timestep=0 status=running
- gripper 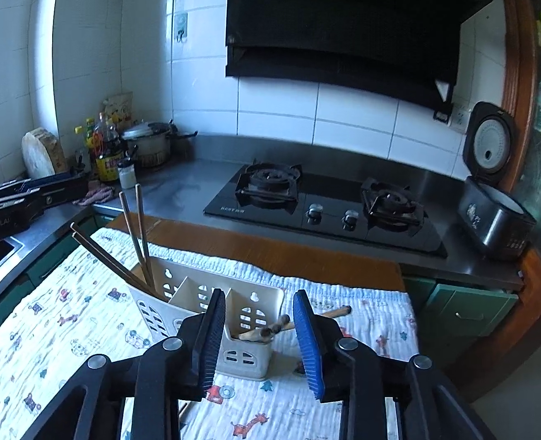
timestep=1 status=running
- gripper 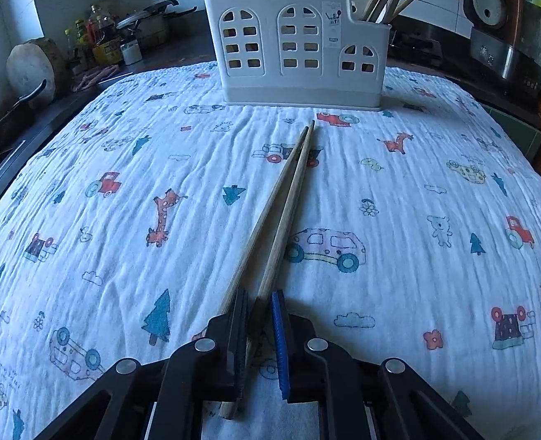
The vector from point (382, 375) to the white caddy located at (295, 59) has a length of 11 inches.
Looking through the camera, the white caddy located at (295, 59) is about 9 inches away.
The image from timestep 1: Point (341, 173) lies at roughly 7 inches from the camera.
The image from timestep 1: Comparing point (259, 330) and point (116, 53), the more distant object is point (116, 53).
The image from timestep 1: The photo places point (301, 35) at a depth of 8 inches.
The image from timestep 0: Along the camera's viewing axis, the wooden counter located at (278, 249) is 23 inches out.
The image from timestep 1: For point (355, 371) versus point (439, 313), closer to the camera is point (355, 371).
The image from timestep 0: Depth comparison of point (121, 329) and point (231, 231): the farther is point (231, 231).
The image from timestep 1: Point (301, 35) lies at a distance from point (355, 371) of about 11 inches.
